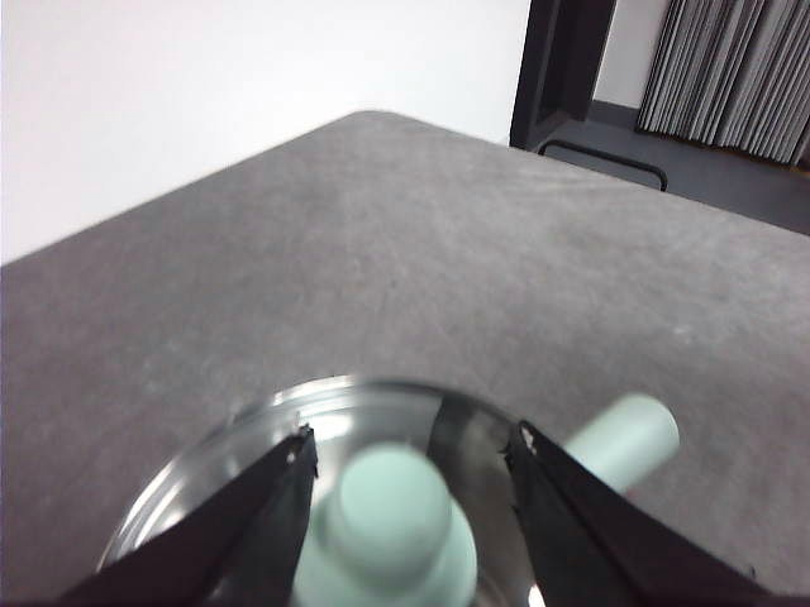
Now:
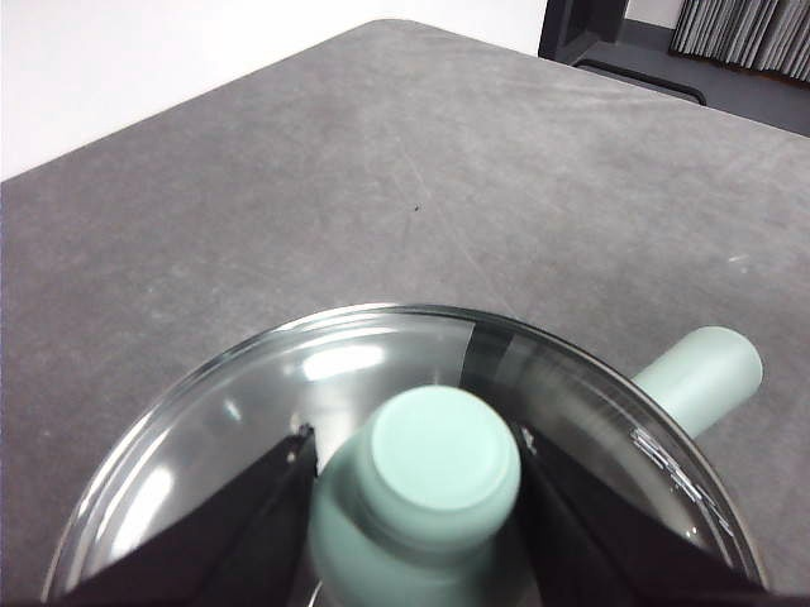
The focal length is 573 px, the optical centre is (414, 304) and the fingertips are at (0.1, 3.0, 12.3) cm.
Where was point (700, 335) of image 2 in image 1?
[626, 405]
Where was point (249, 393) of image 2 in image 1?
[245, 456]
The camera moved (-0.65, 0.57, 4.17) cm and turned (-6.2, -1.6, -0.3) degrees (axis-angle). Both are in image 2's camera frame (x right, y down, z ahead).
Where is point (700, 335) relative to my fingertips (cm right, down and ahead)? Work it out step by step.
Match in image 1: (626, 405)
Lens distortion: small
Without the rotation = (626, 405) rotated by (6.2, 1.6, 0.3) degrees = (641, 344)
Parallax in x = 641 - 700 = -59 px
Pixels from centre = 641 - 414 = 227 px
Depth = (focal length · move right - pixels from centre · move ahead) / parallax = (573 · (-0.65) - 227 · 4.17) / (-59) = (-372.45 - 946.59) / (-59) = -1319.04 / (-59) = 22.4 cm
Right of the camera = (x - centre x) · depth / focal length = (700 - 414) · 22.4 / 573 = 11.2 cm
Down from the camera = (y - centre y) · depth / focal length = (335 - 304) · 22.4 / 573 = 1.2 cm
Offset = (right, down, depth) - fingertips = (11.2, 1.2, 22.4) - (0.1, 3.0, 12.3) = (11.1, -1.8, 10.1) cm
Between the fingers? no
